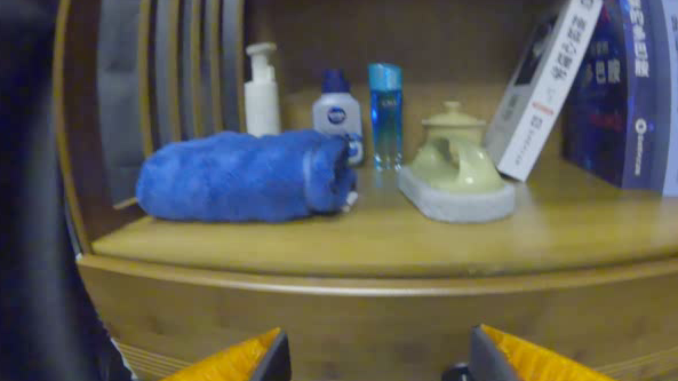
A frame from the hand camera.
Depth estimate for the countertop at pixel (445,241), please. 223 mm
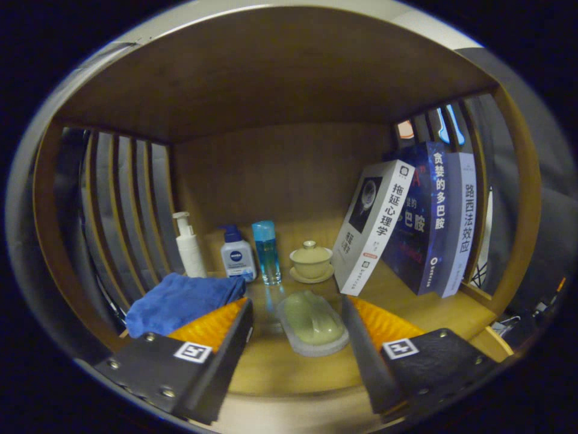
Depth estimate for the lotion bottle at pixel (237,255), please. 367 mm
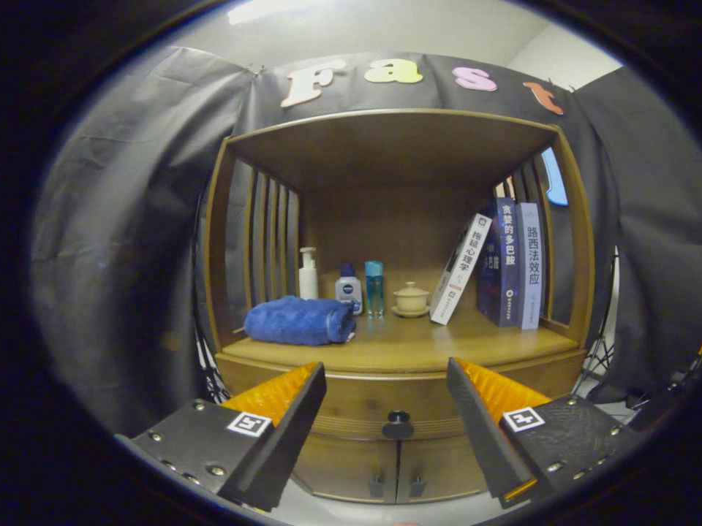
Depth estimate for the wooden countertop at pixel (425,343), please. 332 mm
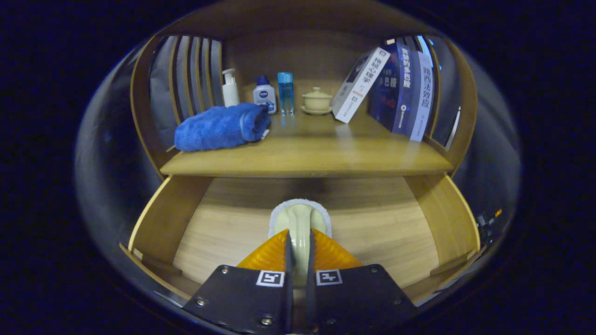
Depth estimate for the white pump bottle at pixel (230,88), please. 325 mm
